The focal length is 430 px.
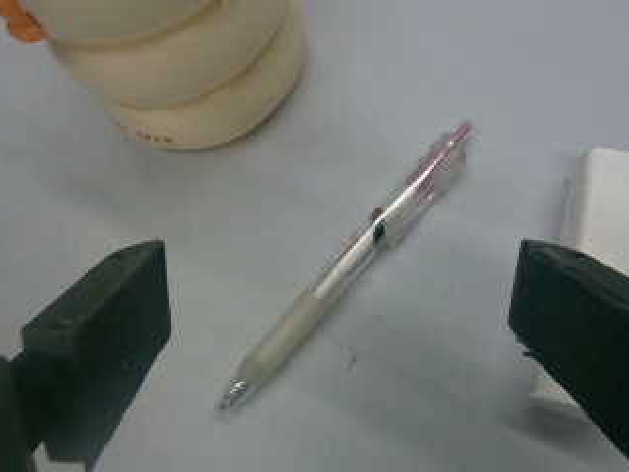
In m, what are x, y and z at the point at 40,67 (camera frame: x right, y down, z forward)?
(-0.162, -0.099, 0.245)

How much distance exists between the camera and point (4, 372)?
5.8 centimetres

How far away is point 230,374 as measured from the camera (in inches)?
6.34

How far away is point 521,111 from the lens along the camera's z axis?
181mm

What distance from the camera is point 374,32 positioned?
0.210m

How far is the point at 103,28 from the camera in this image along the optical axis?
128 millimetres

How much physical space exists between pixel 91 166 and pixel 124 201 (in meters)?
0.031

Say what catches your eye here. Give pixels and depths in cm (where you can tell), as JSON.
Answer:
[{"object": "clear pen", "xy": [356, 260]}, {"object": "white eraser", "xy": [602, 227], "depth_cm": 13.8}]

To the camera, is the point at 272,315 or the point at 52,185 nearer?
the point at 272,315

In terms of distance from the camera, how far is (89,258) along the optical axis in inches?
7.50

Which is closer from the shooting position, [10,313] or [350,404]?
[350,404]

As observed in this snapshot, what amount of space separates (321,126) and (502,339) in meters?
0.115

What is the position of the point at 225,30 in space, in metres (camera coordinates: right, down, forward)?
(-0.031, -0.071, 0.147)

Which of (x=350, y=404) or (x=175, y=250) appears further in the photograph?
(x=175, y=250)

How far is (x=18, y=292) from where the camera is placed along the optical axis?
0.190 meters

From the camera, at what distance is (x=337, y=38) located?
212mm

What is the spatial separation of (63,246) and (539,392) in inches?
7.89

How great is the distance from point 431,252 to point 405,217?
0.057 ft
